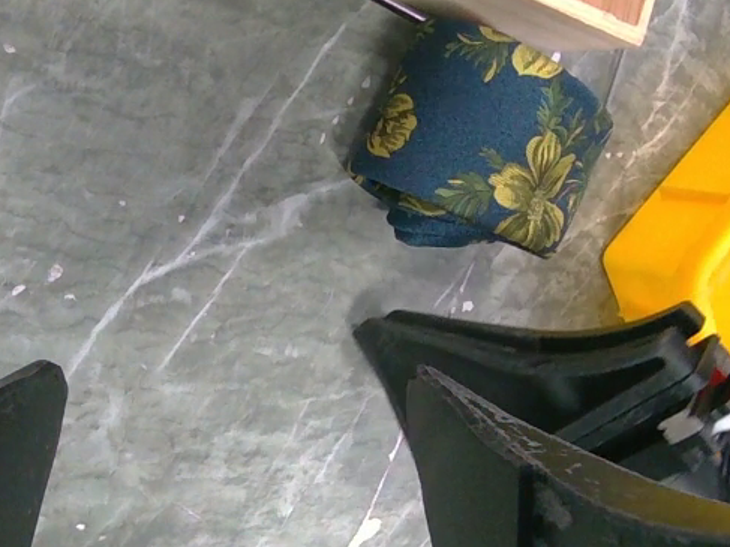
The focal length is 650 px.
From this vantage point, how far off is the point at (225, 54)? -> 0.228m
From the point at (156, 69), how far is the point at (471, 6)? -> 0.124m
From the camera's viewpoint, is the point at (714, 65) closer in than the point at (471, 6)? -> no
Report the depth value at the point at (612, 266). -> 0.393m
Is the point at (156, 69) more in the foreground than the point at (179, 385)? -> yes
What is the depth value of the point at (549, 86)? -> 0.235m
